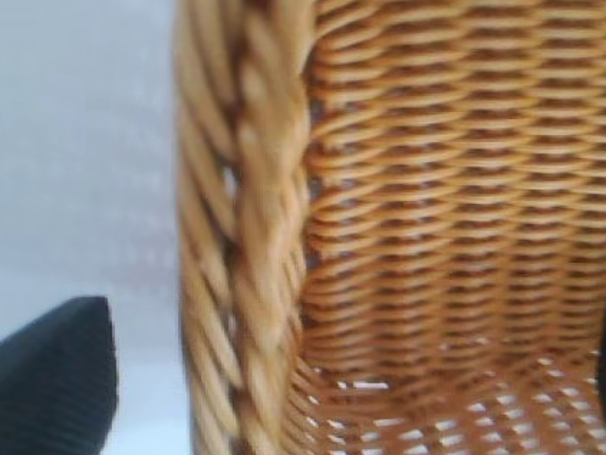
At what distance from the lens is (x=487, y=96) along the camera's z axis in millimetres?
185

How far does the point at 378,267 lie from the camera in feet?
0.65

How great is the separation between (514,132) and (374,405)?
90mm

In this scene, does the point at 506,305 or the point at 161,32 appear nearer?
the point at 161,32

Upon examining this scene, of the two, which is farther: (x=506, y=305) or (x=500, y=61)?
(x=506, y=305)

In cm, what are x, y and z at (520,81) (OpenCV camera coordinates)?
(5.6, -3.7, 18.5)

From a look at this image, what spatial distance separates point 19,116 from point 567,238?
5.90 inches

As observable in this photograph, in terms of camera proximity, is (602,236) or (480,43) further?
(602,236)

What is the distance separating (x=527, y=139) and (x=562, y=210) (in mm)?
27

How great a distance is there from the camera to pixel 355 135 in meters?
0.18

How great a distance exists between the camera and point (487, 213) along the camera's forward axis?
199 mm

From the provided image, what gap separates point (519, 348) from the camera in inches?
8.90

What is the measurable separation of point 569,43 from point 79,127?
12.5 centimetres

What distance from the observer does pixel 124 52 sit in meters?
0.18

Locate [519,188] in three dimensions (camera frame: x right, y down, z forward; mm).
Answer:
(59, -11, 200)

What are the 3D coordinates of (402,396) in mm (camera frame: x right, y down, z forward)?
(30, 50, 222)

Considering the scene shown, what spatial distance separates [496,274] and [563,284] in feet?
0.08

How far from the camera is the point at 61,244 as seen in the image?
196 millimetres

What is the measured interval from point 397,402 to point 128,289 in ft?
0.28

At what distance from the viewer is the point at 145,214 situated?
198 millimetres

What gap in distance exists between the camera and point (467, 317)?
0.701 ft
